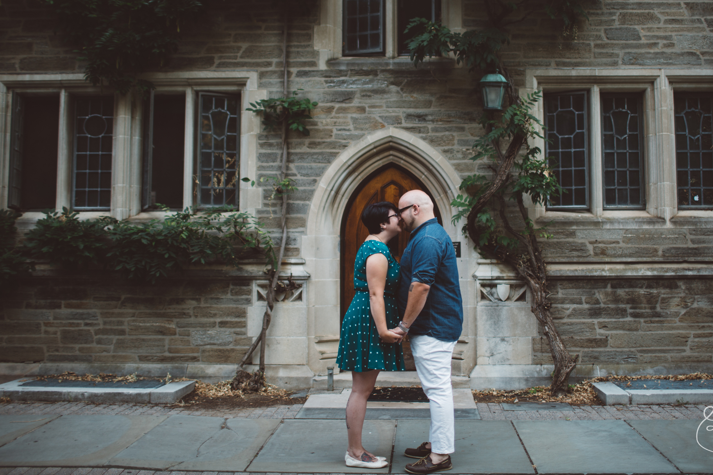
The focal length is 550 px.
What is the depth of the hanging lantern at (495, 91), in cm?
578.9
